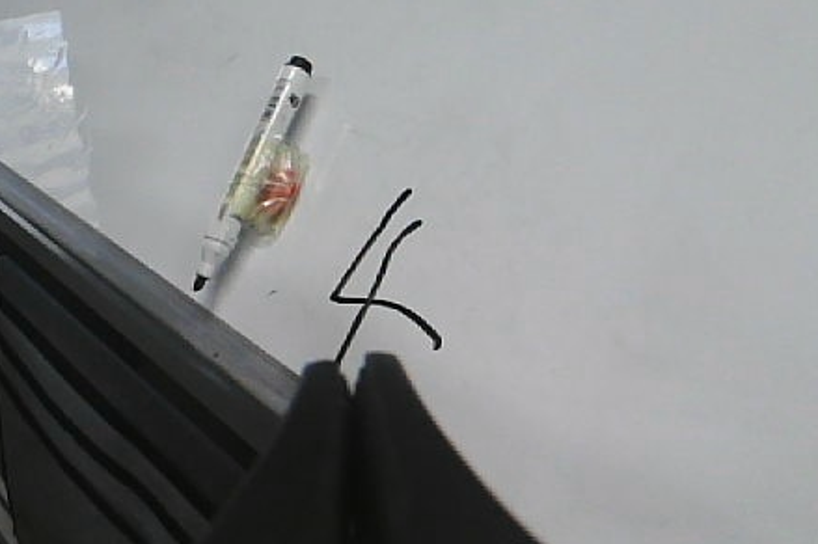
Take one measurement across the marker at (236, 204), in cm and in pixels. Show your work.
True size: about 13.0 cm
Endpoints: (198, 289), (304, 59)
Apparent size = sqrt((304 - 198)^2 + (289 - 59)^2) = 253 px
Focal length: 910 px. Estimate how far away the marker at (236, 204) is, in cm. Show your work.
Depth = focal length * true size / apparent size = 910 * 13.0 / 253 = 46.8 cm
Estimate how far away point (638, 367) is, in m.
0.32
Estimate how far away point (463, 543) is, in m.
0.07
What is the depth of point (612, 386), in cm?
31.9
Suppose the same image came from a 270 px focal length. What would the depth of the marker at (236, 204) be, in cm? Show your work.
Depth = focal length * true size / apparent size = 270 * 13.0 / 253 = 13.9 cm
